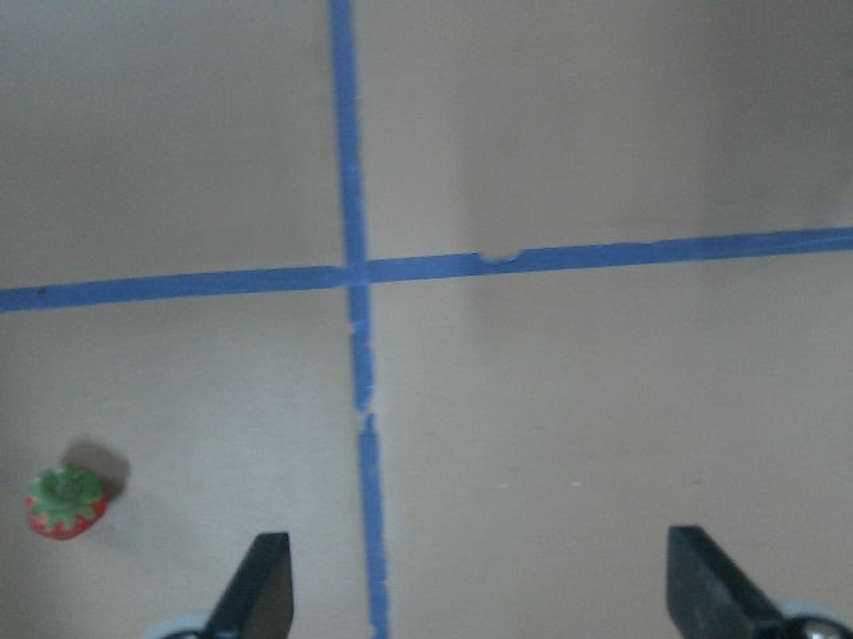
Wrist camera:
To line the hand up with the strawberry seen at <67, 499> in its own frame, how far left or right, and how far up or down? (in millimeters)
left 167 millimeters and down 29 millimeters

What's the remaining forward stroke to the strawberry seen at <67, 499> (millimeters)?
98 millimeters

